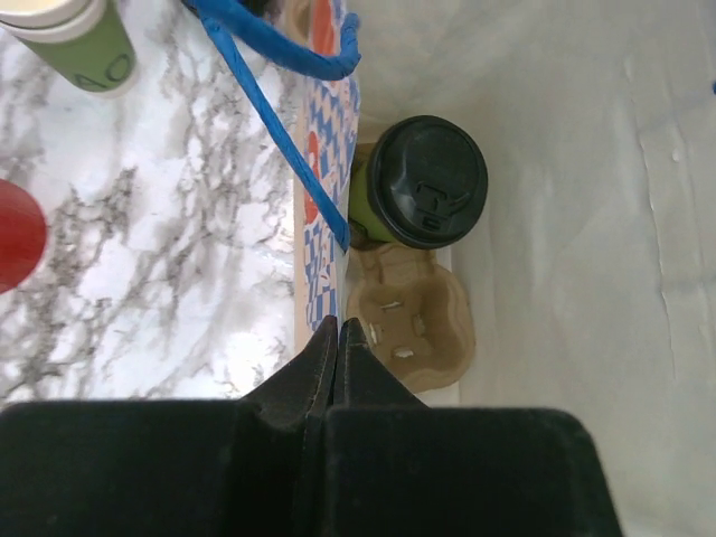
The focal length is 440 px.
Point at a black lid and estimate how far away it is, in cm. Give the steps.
Location: (426, 167)
Opposite edges: (427, 116), (427, 248)
Apparent size = 248 − 116 = 132 px
True size ≈ 8.7 cm
Distance from the camera = focal length × true size ÷ apparent size = 440 × 8.7 ÷ 132 = 29.0 cm
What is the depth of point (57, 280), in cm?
38.1
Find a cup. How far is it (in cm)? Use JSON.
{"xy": [78, 36], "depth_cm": 31.6}
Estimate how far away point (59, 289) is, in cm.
38.1
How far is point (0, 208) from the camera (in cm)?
33.0
